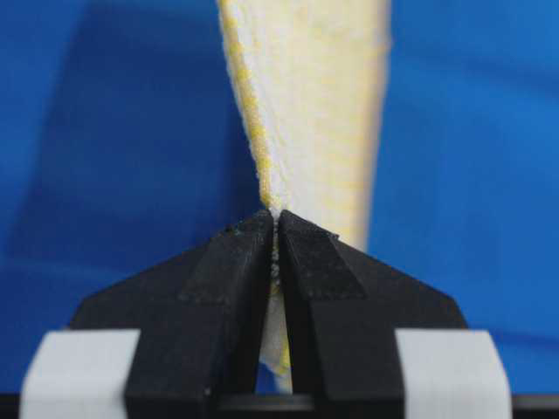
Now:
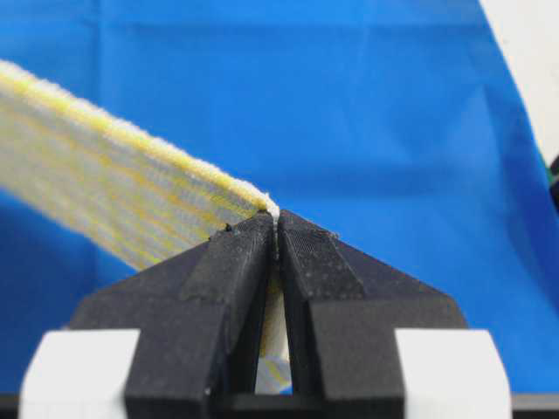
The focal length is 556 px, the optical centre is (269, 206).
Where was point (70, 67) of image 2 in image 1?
out of view
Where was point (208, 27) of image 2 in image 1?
out of view
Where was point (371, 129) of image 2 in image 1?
out of view
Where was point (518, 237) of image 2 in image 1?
out of view
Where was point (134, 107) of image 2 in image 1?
out of view
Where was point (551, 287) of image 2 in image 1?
out of view
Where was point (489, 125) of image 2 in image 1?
out of view
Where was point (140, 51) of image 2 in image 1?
out of view
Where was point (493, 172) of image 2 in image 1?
out of view
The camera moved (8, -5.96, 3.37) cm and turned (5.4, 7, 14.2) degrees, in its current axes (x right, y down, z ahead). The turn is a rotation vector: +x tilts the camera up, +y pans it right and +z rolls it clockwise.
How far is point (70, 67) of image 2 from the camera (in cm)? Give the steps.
In image 1: out of view, so can't triangulate
Depth by eye: about 34.7 cm
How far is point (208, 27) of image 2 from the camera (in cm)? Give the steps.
In image 1: out of view, so can't triangulate
Depth by eye: about 38.3 cm
